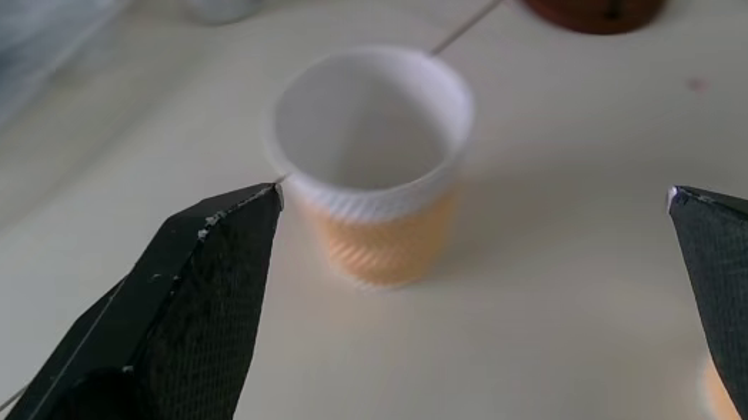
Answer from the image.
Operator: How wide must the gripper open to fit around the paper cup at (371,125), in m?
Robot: 0.068
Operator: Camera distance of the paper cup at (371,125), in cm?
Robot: 23.5
